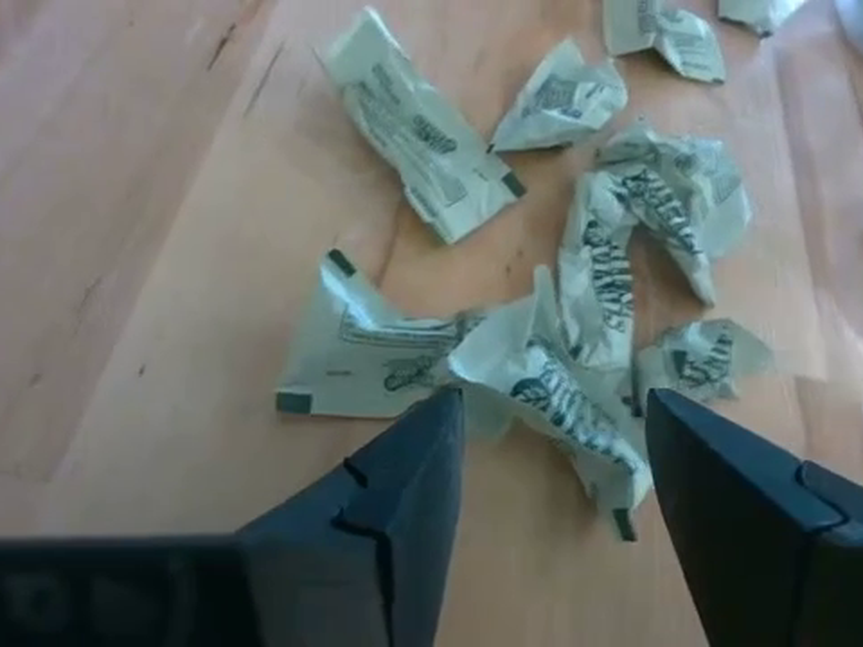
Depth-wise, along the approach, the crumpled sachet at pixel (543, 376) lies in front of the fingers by 1.3 cm.
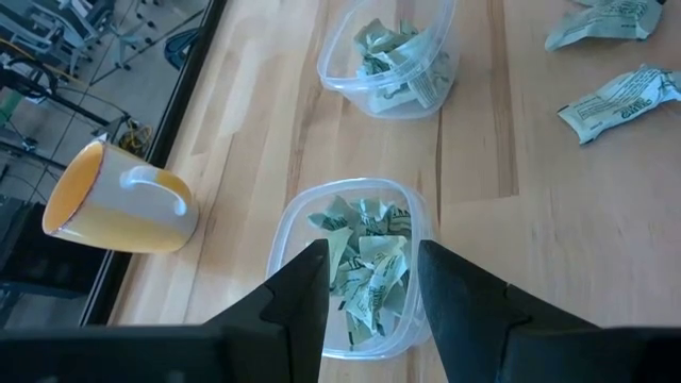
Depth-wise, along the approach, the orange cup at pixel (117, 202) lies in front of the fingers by 15.8 cm.
